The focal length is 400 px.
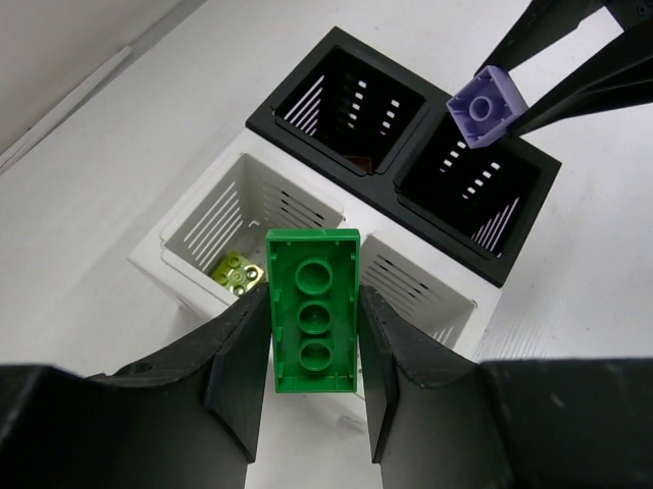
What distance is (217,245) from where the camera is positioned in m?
0.297

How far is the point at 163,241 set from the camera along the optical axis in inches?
8.63

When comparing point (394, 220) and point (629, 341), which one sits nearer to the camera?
point (394, 220)

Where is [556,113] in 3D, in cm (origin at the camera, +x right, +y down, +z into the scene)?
(11.9, -7.2, 20.8)

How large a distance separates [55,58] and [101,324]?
0.255 m

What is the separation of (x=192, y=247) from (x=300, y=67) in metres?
0.140

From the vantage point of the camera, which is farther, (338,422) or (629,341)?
(629,341)

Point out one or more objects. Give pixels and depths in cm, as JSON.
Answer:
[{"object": "lime brick", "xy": [237, 275], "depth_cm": 30.3}, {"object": "green brick", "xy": [313, 311], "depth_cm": 14.8}, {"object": "white bins", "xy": [189, 209], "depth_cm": 22.8}]

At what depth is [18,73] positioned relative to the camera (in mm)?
350

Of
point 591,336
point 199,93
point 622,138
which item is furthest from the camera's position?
point 622,138

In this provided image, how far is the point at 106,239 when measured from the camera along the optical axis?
346 millimetres

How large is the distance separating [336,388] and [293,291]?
4.2 cm

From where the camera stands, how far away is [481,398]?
3.7 centimetres

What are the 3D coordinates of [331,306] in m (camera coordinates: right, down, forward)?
(0.001, 0.020, 0.147)

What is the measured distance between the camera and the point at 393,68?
0.917 feet

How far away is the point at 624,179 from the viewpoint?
0.436m

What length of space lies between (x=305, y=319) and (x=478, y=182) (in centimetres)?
23.0

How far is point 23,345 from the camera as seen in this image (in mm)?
311
